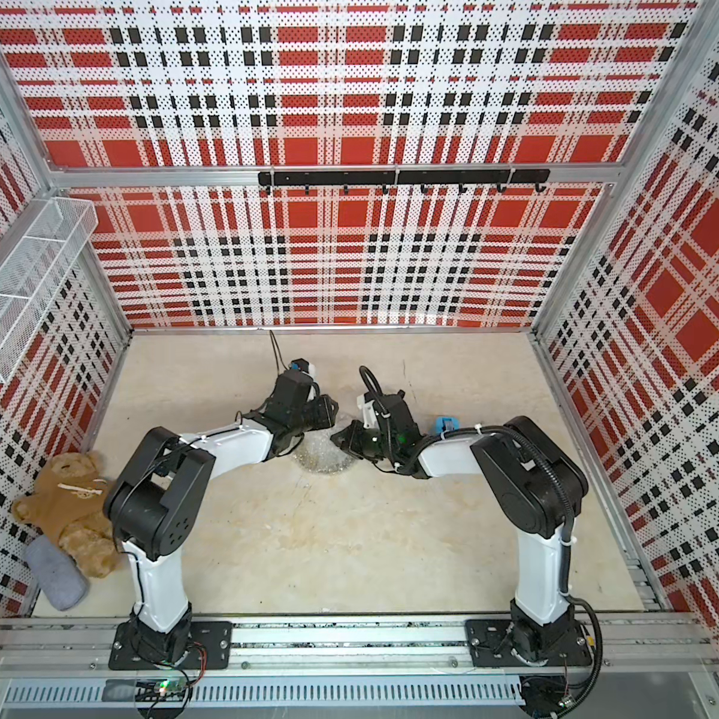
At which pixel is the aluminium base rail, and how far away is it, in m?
(57, 666), 0.733 m
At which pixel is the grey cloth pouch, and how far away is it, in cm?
(59, 576), 80.3 cm
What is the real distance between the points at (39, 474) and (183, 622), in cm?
44.3
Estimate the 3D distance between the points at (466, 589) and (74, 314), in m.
1.040
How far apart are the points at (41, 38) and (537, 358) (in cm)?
127.6
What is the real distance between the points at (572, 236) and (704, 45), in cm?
38.6
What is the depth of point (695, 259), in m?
0.770
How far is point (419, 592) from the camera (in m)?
0.815
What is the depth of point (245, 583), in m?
0.821
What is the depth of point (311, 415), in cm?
84.8
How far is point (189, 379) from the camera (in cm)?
113.3
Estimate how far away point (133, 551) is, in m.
0.533
